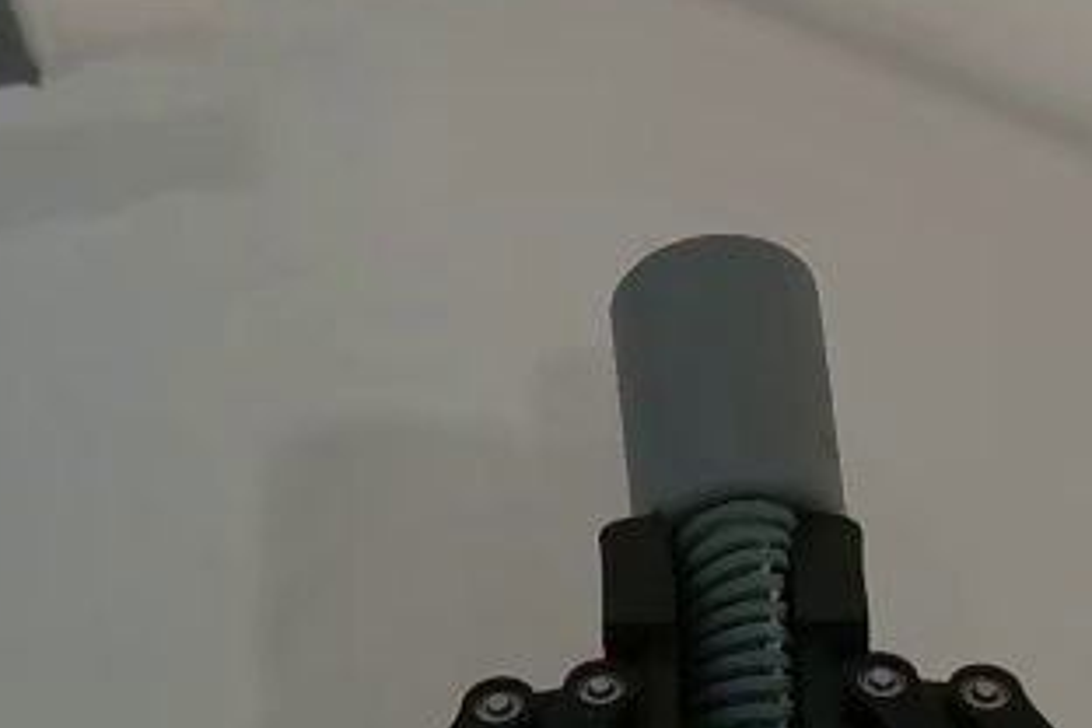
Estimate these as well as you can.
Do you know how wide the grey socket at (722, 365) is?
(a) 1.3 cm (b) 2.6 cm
(b) 2.6 cm
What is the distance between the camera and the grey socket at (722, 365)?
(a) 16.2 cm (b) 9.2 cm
(a) 16.2 cm
